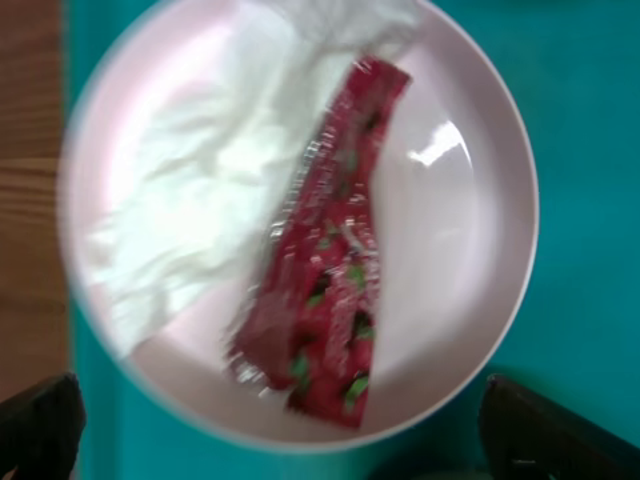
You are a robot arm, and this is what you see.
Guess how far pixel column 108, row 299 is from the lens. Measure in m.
Around 0.197 m.
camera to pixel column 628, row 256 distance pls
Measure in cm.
17.3 cm from the camera.
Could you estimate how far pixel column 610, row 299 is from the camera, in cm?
Somewhere near 17.6 cm.
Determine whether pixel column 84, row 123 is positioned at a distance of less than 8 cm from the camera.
nope
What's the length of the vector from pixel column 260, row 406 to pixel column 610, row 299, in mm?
~147 mm
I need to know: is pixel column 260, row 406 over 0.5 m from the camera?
nope
